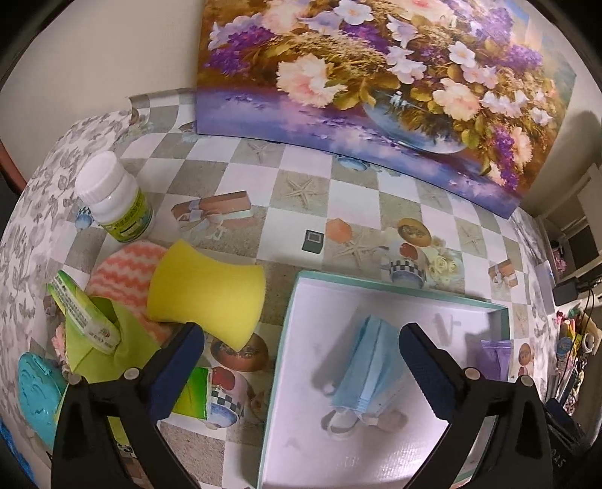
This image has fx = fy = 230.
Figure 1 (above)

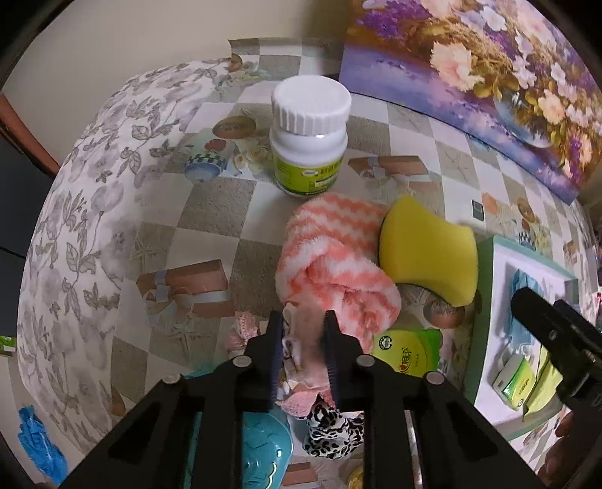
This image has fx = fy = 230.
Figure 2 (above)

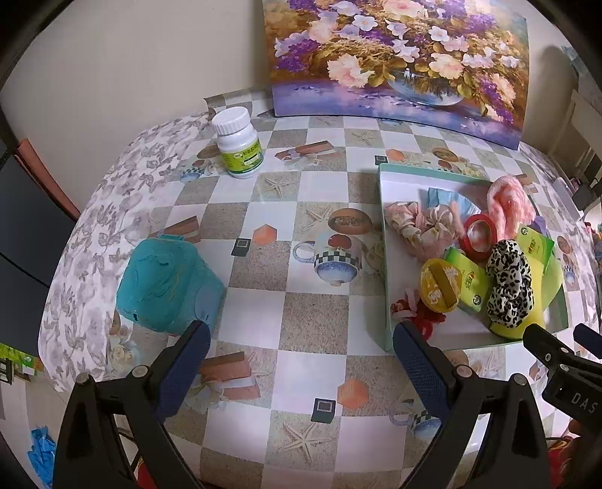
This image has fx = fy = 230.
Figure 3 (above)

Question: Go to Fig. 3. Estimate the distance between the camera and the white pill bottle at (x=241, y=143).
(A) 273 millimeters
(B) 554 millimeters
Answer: (A) 273 millimeters

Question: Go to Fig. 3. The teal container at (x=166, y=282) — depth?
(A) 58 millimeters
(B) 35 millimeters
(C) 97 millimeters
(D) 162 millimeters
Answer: (D) 162 millimeters

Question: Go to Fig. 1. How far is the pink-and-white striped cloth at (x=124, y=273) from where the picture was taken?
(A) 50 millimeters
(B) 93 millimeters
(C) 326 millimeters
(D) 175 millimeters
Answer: (D) 175 millimeters

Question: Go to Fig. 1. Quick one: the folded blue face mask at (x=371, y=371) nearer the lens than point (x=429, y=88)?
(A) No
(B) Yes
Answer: (B) Yes

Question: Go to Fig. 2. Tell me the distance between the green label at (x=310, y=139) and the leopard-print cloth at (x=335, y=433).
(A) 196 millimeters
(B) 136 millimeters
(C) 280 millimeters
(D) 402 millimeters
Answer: (A) 196 millimeters

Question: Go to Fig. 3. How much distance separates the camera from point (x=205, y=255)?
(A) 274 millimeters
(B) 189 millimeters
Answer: (A) 274 millimeters

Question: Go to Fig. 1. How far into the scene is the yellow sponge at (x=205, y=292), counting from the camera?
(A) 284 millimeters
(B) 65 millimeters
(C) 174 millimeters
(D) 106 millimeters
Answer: (C) 174 millimeters

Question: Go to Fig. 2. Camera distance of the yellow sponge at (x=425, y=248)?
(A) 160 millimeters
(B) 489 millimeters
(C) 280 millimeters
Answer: (A) 160 millimeters

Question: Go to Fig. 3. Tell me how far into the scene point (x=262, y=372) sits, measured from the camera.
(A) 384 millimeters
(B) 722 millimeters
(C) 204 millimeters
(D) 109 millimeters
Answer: (C) 204 millimeters

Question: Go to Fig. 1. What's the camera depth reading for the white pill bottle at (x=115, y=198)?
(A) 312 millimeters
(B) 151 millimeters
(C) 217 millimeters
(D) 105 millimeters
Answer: (B) 151 millimeters

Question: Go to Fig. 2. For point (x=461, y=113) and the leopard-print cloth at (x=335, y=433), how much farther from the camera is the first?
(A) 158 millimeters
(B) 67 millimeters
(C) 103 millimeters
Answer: (C) 103 millimeters

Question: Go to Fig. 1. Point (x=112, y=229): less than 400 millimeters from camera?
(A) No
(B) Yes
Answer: (B) Yes

